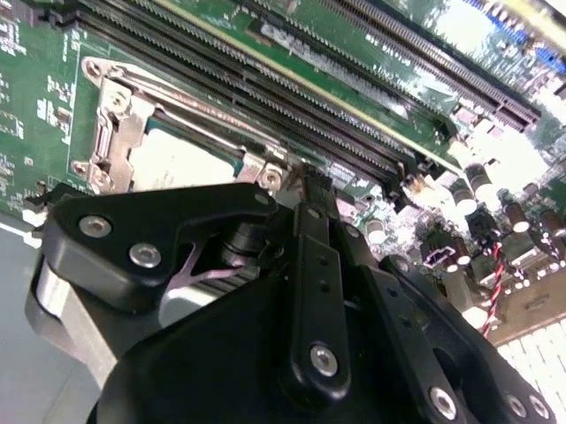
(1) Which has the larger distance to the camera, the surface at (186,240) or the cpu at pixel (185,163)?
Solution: cpu at pixel (185,163)
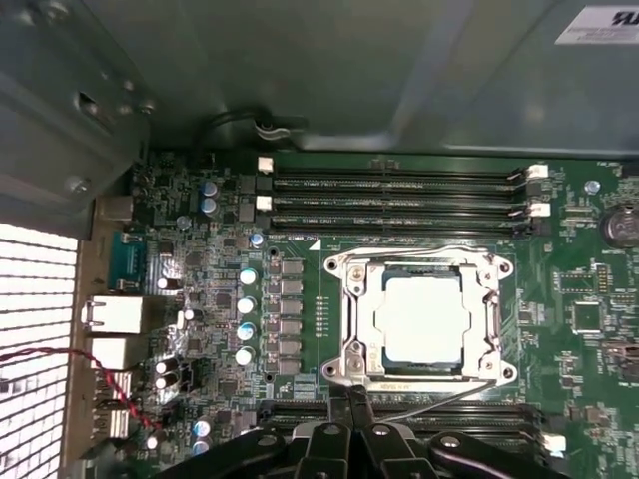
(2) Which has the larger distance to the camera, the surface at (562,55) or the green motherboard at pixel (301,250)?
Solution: green motherboard at pixel (301,250)
